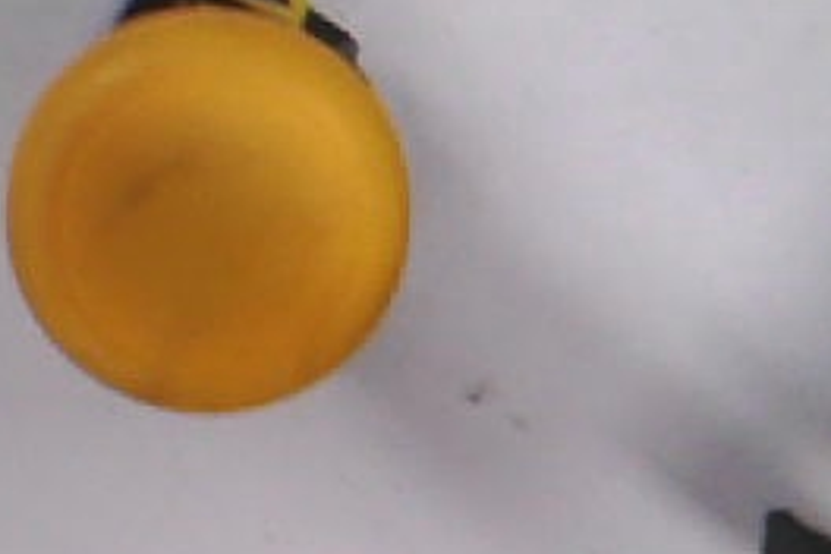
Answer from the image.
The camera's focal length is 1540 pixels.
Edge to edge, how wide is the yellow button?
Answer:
Roughly 1.5 inches.
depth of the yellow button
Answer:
The depth is 5.6 inches.
